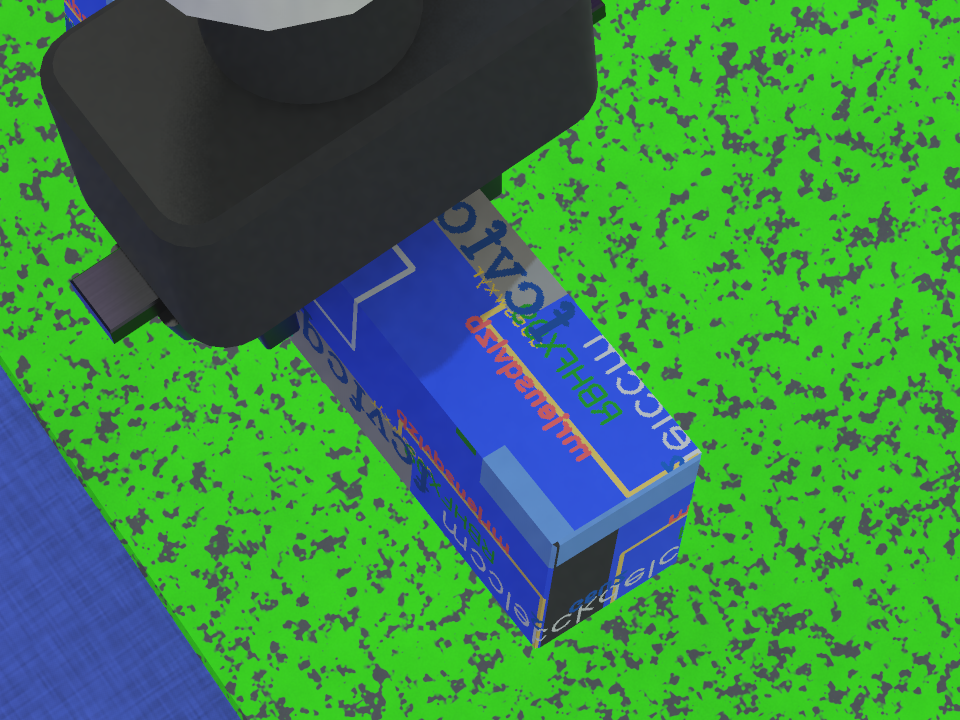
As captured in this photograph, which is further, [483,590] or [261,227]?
[483,590]

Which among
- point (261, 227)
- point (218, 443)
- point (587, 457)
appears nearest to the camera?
point (261, 227)

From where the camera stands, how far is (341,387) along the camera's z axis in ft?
2.549

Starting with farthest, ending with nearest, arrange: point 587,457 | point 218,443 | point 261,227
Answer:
point 218,443 → point 587,457 → point 261,227

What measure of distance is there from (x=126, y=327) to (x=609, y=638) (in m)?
0.407

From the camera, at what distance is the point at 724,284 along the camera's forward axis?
109.3 cm

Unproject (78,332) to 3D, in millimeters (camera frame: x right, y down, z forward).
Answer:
(-129, -9, 1092)

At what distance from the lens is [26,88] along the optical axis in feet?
3.571

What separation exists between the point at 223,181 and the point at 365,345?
0.087 meters

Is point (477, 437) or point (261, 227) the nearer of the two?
point (261, 227)

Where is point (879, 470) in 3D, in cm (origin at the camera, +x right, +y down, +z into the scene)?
(12.8, 3.6, 109.6)

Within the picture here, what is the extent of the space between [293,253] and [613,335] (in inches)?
16.11

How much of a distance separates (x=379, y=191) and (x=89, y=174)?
60mm

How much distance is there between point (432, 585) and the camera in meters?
1.097

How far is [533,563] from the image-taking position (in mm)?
727

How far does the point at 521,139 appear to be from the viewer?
71.7cm

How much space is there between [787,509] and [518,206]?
130 mm

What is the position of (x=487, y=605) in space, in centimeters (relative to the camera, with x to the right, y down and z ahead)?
(0.2, 7.9, 109.7)

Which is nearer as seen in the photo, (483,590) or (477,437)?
(477,437)

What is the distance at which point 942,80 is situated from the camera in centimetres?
109.0

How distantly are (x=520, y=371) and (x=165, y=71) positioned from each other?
10.6cm

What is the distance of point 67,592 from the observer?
5.955ft

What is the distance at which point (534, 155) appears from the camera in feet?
3.577
